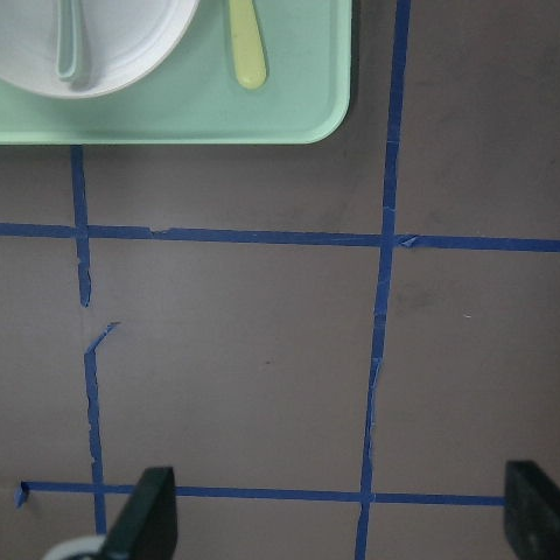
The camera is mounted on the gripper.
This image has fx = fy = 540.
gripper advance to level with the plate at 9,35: 9.4 inches
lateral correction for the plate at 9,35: left
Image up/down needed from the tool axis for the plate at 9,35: up
